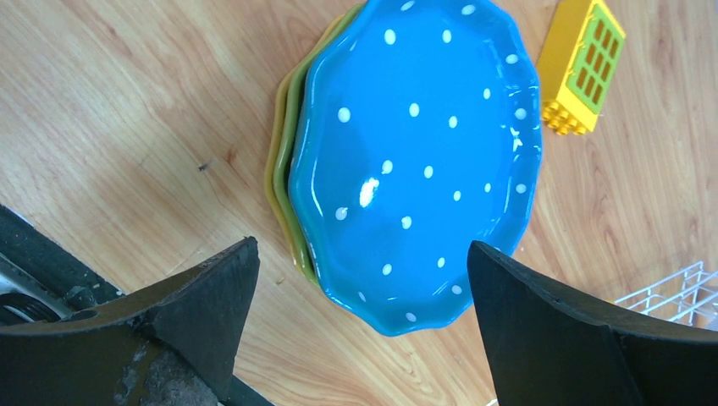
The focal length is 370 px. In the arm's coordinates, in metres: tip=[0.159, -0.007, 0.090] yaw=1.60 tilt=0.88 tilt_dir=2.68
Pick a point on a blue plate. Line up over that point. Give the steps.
Blue plate: at (417, 148)
Spot straight below the gripper: (328, 233)
Error right in the picture ≈ 0.060 m
Error up in the picture ≈ 0.042 m
Picture right, in the arm's axes = (cos(yaw), sin(yaw)) = (cos(1.60), sin(1.60)) = (-0.029, 1.000)
Picture up, in the arm's axes = (-sin(yaw), cos(yaw)) = (-1.000, -0.029)
Move = error right × picture right + error up × picture up = 0.060 × (-0.029, 1.000) + 0.042 × (-1.000, -0.029) = (-0.044, 0.059) m
New position = tip + move = (0.159, -0.007) + (-0.044, 0.059) = (0.115, 0.052) m
Distance to move = √((-0.044)² + 0.059²) = 0.074 m
Lined up before moving (within 0.02 m)? 0.074 ≥ 0.02, so no
